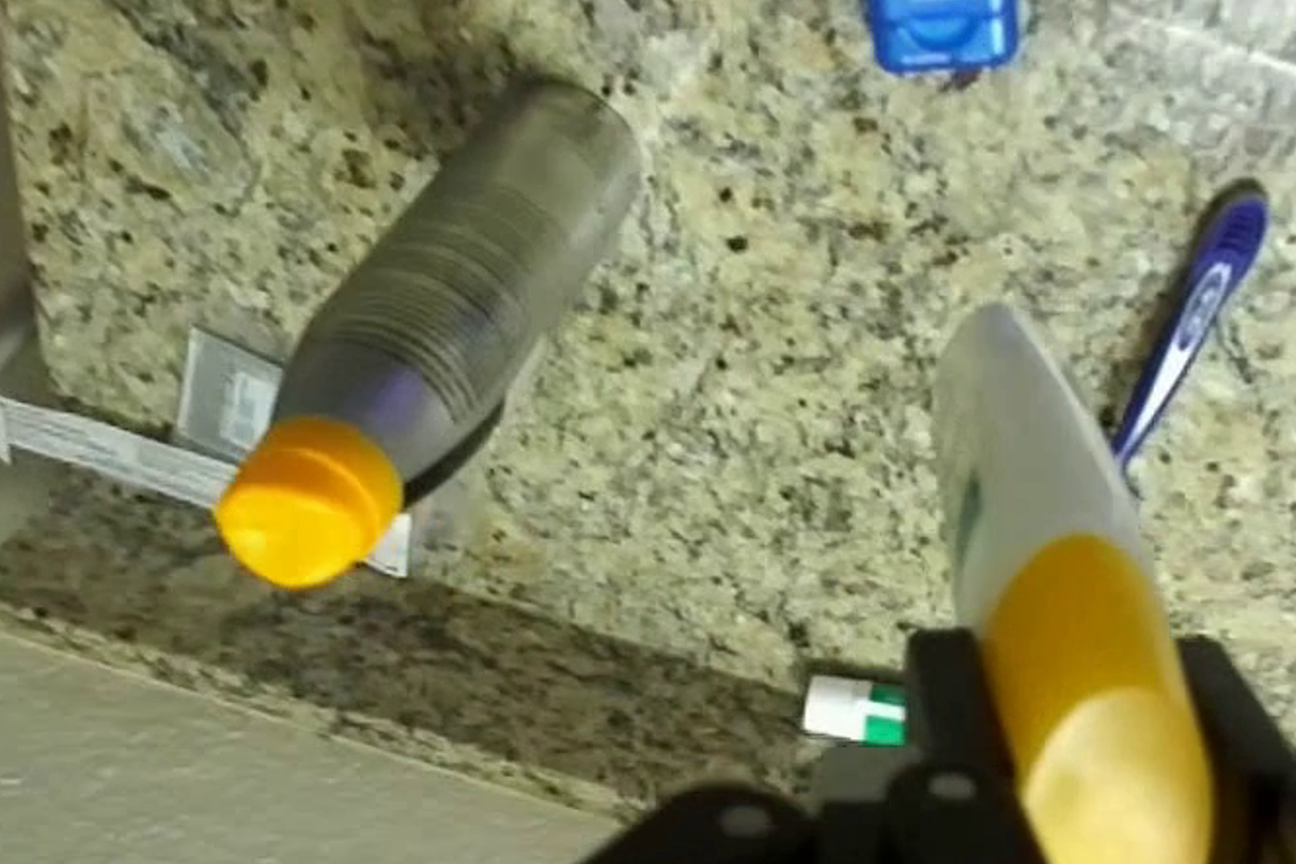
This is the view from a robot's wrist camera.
Operator: Which side edge of the image, right or left, would the bottle at pixel x=425, y=333 reach first if pushed sideways along the shortest route out?
a. right
b. left
Robot: b
Operator: A crop window starts centred on the image; to bring it closer to the bottle at pixel x=425, y=333, should it slide right or left?
a. right
b. left
Robot: b
